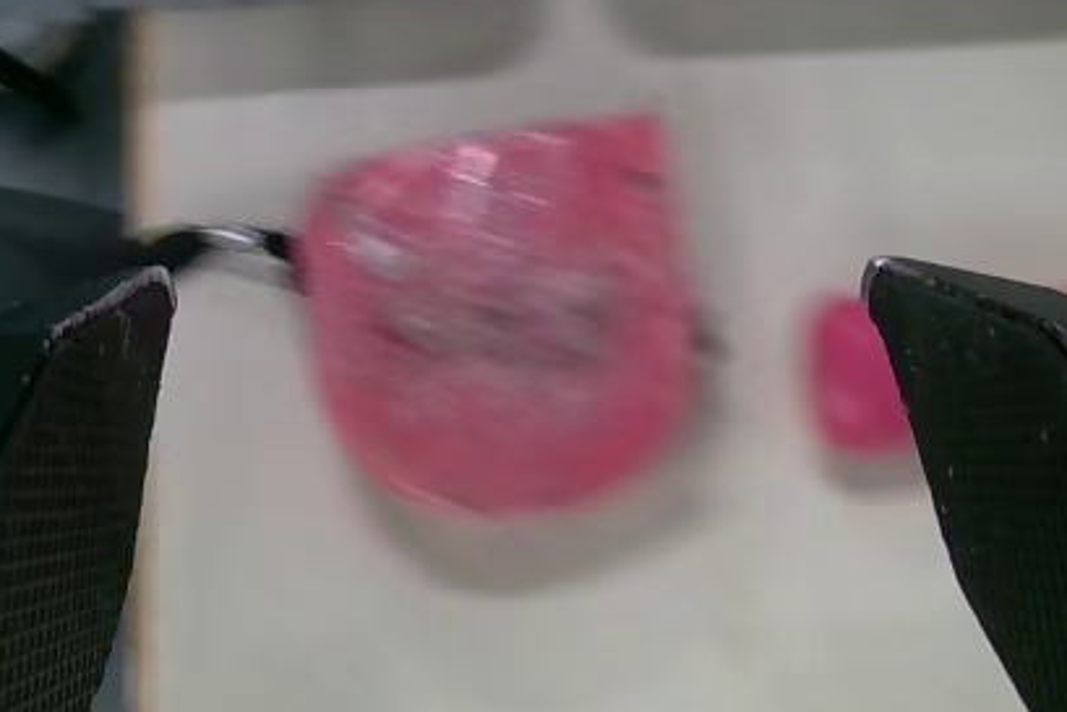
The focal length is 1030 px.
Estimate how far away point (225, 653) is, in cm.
15.2
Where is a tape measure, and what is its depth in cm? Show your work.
Position in the image: (496, 319)
Edge pixels: (400, 149), (462, 512)
Span in pixels = sqrt((462 - 400)^2 + (512 - 149)^2) = 368 px
Actual span: about 5.5 cm
Distance from the camera = focal length * actual span / span in pixels = 1030 * 5.5 / 368 = 15.4 cm
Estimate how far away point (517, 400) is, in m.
0.146
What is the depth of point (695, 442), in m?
0.157
